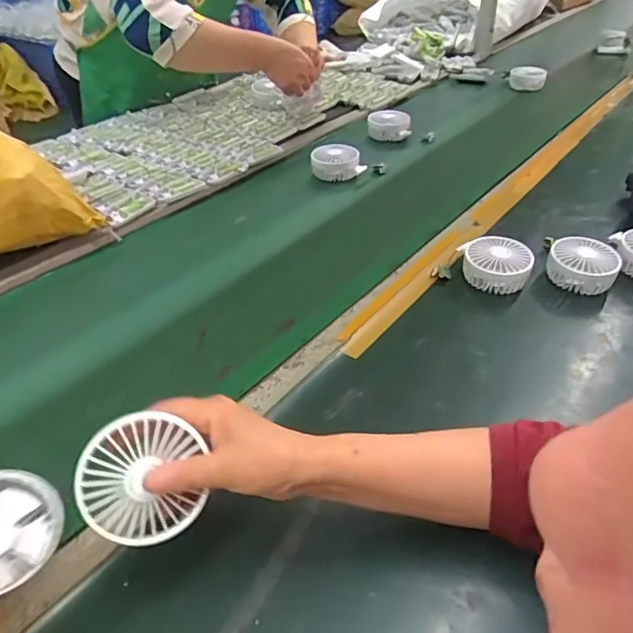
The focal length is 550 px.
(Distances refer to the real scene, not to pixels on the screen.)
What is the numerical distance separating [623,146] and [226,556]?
1.030 m

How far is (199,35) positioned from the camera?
89.7 centimetres

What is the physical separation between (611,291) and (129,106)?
107.7 cm

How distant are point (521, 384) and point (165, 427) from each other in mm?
403

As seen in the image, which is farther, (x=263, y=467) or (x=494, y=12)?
(x=494, y=12)

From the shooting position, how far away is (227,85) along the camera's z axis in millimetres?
1319

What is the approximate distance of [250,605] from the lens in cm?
43.0

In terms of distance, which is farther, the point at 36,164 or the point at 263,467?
the point at 36,164

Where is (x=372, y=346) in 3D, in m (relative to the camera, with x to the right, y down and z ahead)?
(0.065, 0.035, 0.638)

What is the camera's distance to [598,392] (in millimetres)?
596

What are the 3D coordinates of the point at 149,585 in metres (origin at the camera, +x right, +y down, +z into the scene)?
(-0.126, 0.204, 0.425)

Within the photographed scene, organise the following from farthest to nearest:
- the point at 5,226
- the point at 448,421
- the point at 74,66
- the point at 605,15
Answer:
the point at 605,15
the point at 74,66
the point at 5,226
the point at 448,421

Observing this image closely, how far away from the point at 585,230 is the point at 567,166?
23.0 cm

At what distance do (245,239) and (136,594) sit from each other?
1.760ft

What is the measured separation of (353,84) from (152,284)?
0.823m

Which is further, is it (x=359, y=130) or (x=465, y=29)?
(x=465, y=29)

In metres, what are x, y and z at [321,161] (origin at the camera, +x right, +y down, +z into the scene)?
(0.009, -0.274, 0.957)

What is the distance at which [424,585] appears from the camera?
43.5 cm

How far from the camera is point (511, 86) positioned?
4.406ft

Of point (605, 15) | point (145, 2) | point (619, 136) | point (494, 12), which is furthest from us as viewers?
point (605, 15)

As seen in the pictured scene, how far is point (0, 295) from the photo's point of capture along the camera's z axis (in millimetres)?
734

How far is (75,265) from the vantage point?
0.786 meters

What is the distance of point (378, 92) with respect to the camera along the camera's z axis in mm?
1253
